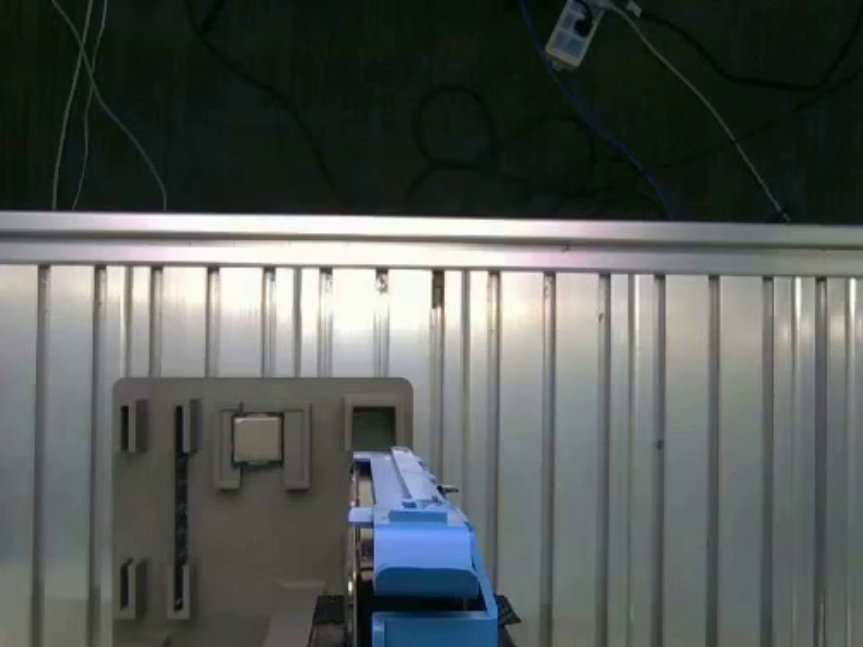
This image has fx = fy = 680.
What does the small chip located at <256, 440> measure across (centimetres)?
3.2 centimetres
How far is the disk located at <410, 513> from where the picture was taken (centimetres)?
13.8 centimetres
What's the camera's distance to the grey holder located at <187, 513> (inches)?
18.5 inches
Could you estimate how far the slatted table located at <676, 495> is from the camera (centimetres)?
48.7 centimetres
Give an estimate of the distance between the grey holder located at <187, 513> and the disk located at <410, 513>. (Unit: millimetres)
364 millimetres
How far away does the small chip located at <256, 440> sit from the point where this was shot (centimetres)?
46.3 centimetres
